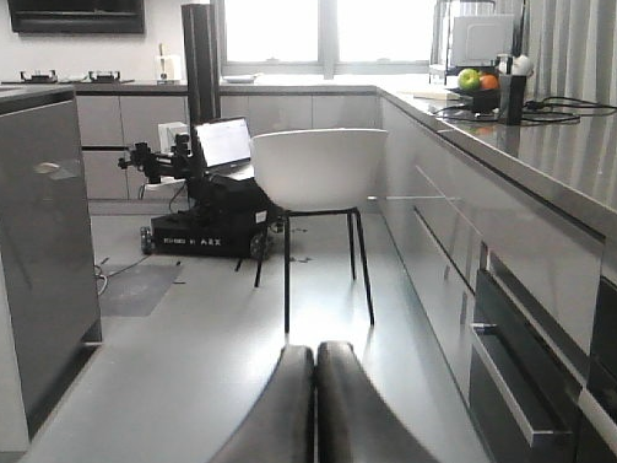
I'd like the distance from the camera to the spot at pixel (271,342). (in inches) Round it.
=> 88
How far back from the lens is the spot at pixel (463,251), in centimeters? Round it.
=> 165
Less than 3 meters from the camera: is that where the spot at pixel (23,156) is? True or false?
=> True
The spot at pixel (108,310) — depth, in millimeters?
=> 2522
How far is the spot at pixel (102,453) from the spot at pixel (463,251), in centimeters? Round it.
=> 109
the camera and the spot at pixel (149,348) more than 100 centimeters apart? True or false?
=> True
